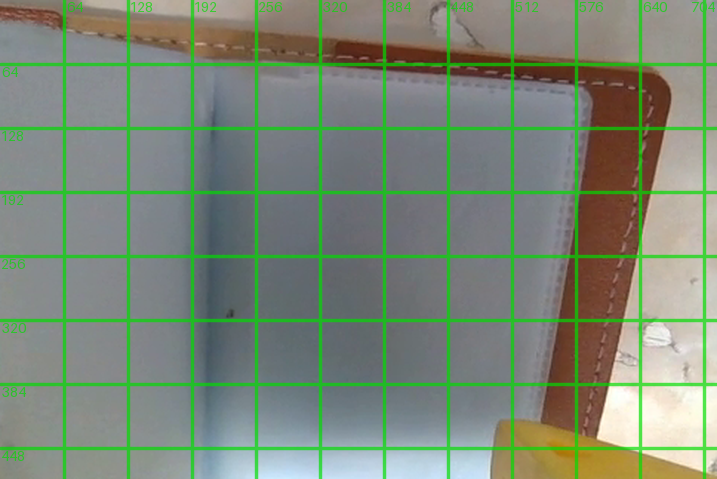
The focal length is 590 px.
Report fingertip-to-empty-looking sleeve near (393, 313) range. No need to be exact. 24 millimetres in a straight line.
